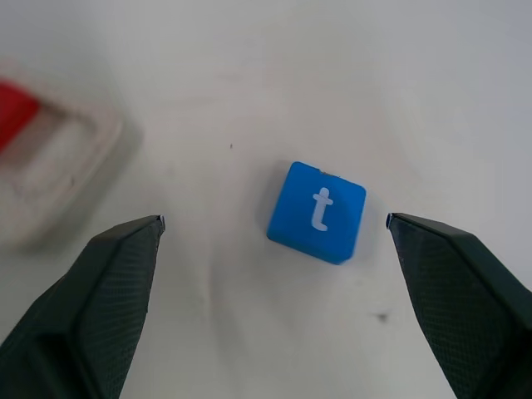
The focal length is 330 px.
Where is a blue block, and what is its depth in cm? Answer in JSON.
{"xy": [317, 216], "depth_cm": 13.0}
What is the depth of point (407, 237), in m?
0.093
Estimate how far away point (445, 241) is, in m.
0.075
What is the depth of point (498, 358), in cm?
6.0
